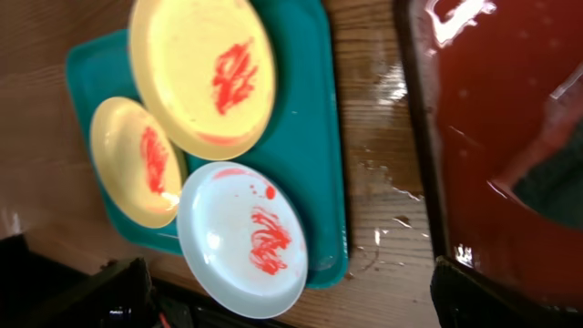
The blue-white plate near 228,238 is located 30 centimetres from the end effector's fingertips.
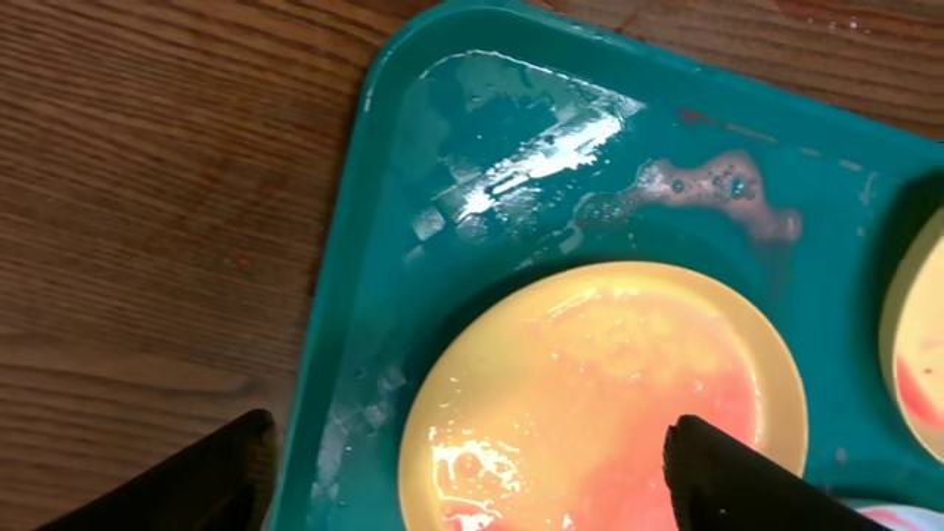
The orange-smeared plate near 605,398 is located 14 centimetres from the end effector's fingertips.
